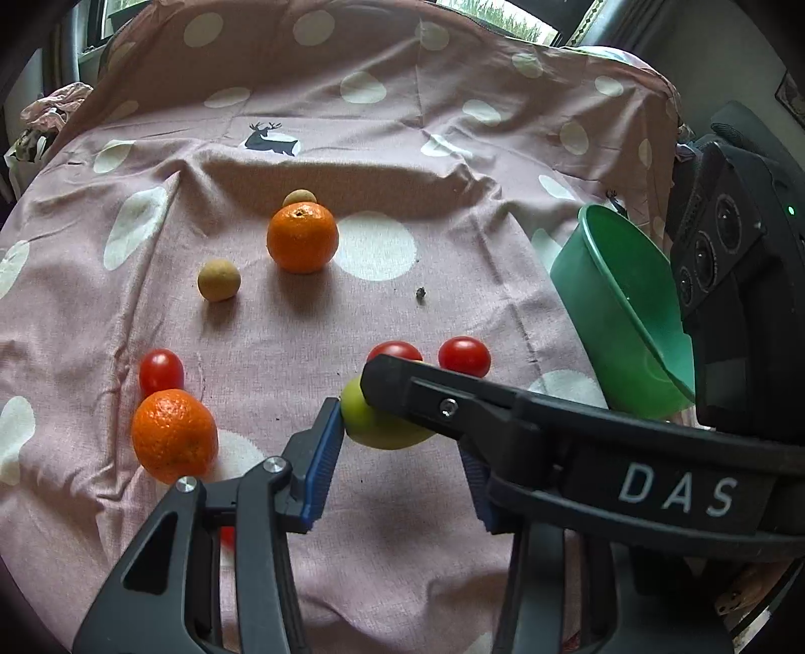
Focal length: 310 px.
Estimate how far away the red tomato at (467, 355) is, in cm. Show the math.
Actual size: about 2.9 cm
Edge pixels: (440, 348), (490, 361)
Size in pixels = sqrt((490 - 440)^2 + (361 - 348)^2) = 52 px
Depth = focal length * actual size / size in pixels = 310 * 2.9 / 52 = 17.3 cm
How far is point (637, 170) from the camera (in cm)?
42.7
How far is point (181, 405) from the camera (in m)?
0.101
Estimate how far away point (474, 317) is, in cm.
20.6
